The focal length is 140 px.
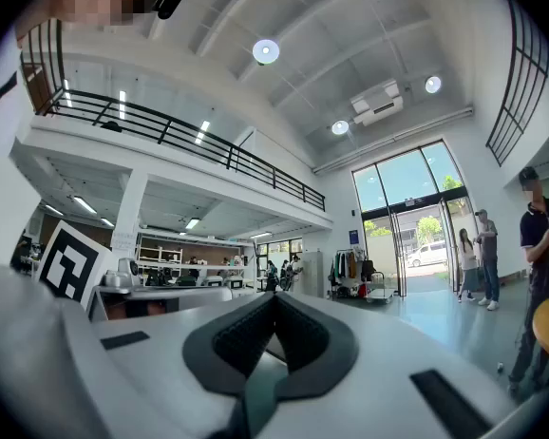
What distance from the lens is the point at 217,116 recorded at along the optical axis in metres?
4.012

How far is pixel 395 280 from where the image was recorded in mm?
3170

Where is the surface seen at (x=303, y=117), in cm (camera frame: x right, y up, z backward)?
(96.1, 342.1, -415.4)

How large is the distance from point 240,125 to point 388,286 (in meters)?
6.913

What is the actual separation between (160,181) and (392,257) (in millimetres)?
5622

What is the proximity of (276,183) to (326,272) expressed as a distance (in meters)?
3.322

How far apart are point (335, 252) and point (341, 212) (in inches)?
54.01

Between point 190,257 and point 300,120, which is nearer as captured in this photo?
point 300,120

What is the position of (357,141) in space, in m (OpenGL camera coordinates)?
(2.905, 2.760, -4.241)

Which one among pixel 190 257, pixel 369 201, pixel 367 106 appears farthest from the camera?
pixel 190 257

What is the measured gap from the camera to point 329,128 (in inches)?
172.77

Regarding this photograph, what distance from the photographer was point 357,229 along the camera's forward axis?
13.508 feet

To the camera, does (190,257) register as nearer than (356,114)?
No

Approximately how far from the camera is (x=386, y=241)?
3.626 metres

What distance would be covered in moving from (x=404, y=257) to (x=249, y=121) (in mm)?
5839

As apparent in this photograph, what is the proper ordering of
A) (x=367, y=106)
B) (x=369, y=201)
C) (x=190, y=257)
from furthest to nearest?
(x=190, y=257) > (x=369, y=201) > (x=367, y=106)

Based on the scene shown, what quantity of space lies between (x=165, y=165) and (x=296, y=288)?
4780 mm

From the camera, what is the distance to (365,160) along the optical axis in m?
4.228

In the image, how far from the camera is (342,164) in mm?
4631

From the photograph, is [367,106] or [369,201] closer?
[367,106]

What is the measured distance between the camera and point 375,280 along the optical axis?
126.91 inches

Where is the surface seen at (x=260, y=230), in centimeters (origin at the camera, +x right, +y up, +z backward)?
(-52.4, -41.9, -540.6)

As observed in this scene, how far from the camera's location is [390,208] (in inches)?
144.36
